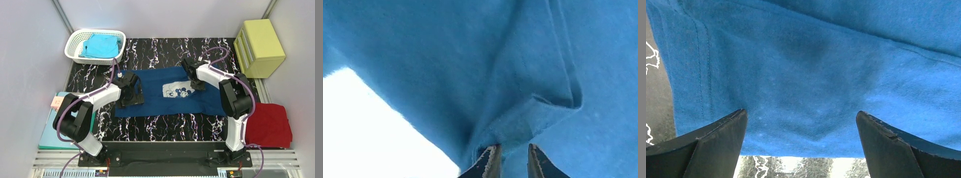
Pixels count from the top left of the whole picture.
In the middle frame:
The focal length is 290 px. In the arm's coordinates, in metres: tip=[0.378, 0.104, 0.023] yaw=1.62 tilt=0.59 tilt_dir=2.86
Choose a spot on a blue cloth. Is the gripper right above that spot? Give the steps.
Blue cloth: pixel (532, 114)
Spot straight below the gripper: (511, 148)
Gap right in the image ~ 0.011 m
Gap up in the image ~ 0.017 m
Image right, in the arm's axes = (cos(yaw), sin(yaw)) = (cos(1.62), sin(1.62)) = (-0.049, 0.999)
Image up, in the arm's axes = (-sin(yaw), cos(yaw)) = (-0.999, -0.049)
Move = gap right * image right + gap up * image up = 0.011 * (-0.049, 0.999) + 0.017 * (-0.999, -0.049) = (-0.018, 0.010) m
New position = tip + move = (0.378, 0.104) + (-0.018, 0.010) = (0.360, 0.114) m
Length of the move = sqrt((-0.018)**2 + 0.010**2) = 0.021 m
Lined up (within 0.02 m)? 0.021 >= 0.02, so no
